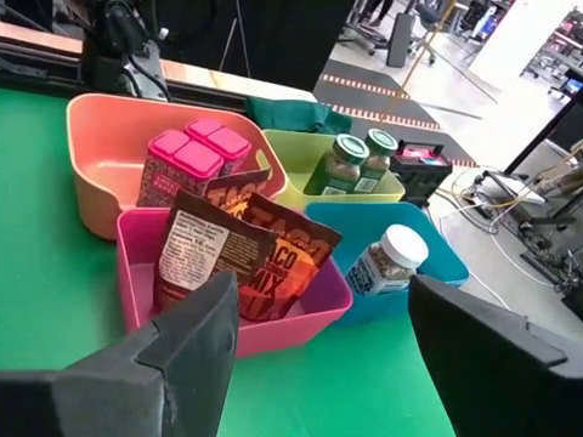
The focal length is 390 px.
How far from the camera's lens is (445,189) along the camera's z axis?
2.87m

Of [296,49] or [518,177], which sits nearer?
[296,49]

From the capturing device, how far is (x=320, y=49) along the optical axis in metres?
2.22

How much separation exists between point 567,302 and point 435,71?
12.386 ft

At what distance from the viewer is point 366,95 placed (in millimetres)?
3618

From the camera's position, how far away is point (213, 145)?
1.325ft

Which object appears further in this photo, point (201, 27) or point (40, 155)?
point (201, 27)

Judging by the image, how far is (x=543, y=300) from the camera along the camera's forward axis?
228.8cm

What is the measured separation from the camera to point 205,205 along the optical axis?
28.1 cm

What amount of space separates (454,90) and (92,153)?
5.37m

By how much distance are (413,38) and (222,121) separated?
18.412 feet

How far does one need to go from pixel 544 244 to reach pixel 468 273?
284.2 cm

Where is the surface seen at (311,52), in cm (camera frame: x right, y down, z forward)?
(11.4, -93.9, 223.5)

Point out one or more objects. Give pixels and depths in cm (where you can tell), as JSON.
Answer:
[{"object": "yellow-green tray", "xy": [298, 151], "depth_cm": 54.8}, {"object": "pink tray", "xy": [286, 321], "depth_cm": 30.5}, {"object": "blue tray", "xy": [443, 273]}, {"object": "orange tray", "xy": [97, 135], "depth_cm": 41.4}]

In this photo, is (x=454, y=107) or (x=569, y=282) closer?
(x=569, y=282)

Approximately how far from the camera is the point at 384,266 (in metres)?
0.37

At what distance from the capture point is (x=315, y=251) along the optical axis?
32.4 centimetres

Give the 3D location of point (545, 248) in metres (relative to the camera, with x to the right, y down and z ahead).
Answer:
(1.801, 0.211, 2.764)
